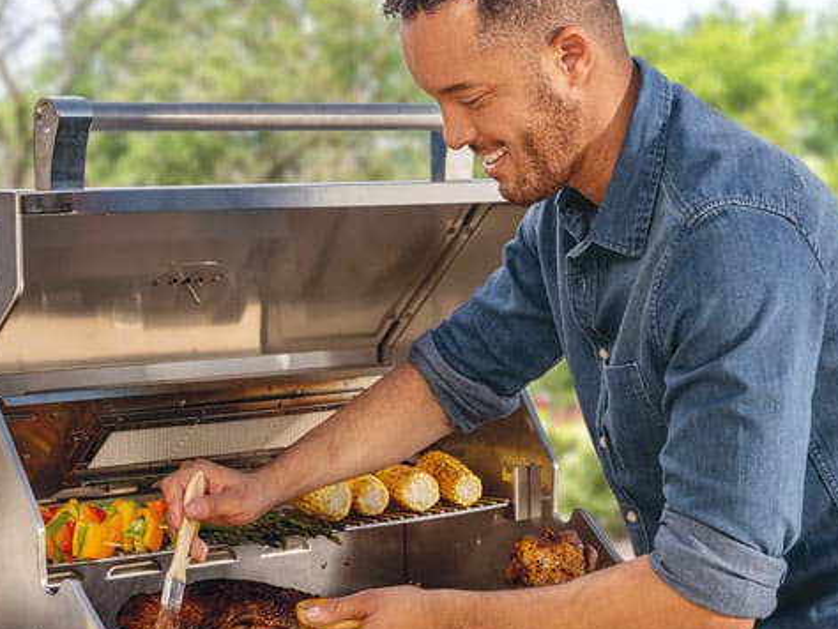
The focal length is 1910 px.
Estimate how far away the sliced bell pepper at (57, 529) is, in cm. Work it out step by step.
Opposite edges: (67, 500), (53, 562)
Physical size ≈ 10.1 cm
Size in pixels = √((67 − 53)² + (562 − 500)²) = 64 px
Depth = focal length × physical size ÷ size in pixels = 1910 × 10.1 ÷ 64 = 301.4 cm
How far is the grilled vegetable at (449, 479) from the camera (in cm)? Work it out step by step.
Opposite edges: (425, 452), (477, 504)
Physical size ≈ 13.7 cm
Size in pixels = √((477 − 425)² + (504 − 452)²) = 74 px
Depth = focal length × physical size ÷ size in pixels = 1910 × 13.7 ÷ 74 = 353.6 cm
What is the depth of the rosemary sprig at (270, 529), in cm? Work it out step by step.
Opposite edges: (201, 538), (336, 522)
Physical size ≈ 23.0 cm
Size in pixels = √((336 − 201)² + (538 − 522)²) = 136 px
Depth = focal length × physical size ÷ size in pixels = 1910 × 23.0 ÷ 136 = 323.0 cm
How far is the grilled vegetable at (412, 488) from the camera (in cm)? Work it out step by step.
Opposite edges: (380, 480), (436, 480)
Physical size ≈ 10.4 cm
Size in pixels = 436 − 380 = 56 px
Depth = focal length × physical size ÷ size in pixels = 1910 × 10.4 ÷ 56 = 354.7 cm
